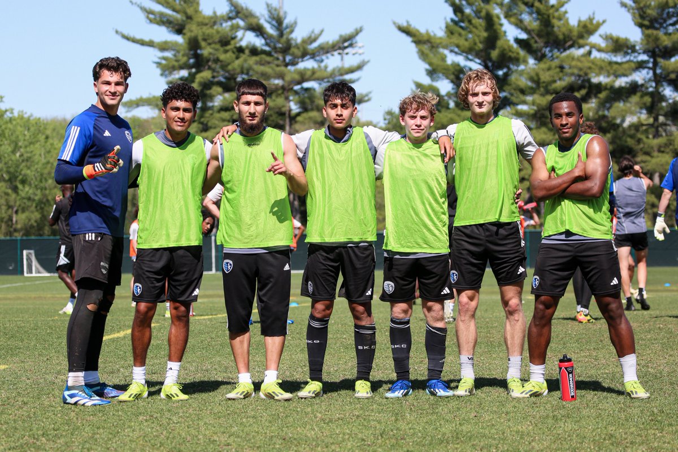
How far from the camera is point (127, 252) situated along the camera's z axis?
33156mm

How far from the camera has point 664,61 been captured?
37688 millimetres

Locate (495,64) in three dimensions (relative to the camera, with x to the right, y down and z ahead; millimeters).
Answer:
(8142, -8406, 40781)

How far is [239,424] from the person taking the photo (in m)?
4.82

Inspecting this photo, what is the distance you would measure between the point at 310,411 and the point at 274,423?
15.3 inches

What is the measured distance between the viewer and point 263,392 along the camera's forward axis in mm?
5648

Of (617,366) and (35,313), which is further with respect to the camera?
(35,313)

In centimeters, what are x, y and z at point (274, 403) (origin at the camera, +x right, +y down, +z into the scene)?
(-45, 123, 547)

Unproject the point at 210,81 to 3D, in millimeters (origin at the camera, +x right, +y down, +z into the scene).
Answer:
(-6885, -7762, 42062)

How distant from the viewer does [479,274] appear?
5.79 meters

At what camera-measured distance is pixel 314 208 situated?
5.77 m

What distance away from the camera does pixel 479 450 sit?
4152mm

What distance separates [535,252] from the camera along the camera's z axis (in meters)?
31.6

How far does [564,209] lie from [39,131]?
58.6m

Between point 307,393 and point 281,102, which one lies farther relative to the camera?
point 281,102

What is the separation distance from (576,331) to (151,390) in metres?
5.41

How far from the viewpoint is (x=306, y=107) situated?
137ft

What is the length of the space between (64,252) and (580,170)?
33.6 ft

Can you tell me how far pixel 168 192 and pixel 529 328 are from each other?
112 inches

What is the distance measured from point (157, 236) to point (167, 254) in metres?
0.15

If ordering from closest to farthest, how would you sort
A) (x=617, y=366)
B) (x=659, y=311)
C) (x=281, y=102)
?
(x=617, y=366), (x=659, y=311), (x=281, y=102)

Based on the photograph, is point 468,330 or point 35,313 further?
point 35,313

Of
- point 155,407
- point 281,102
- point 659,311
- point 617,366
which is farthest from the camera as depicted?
point 281,102
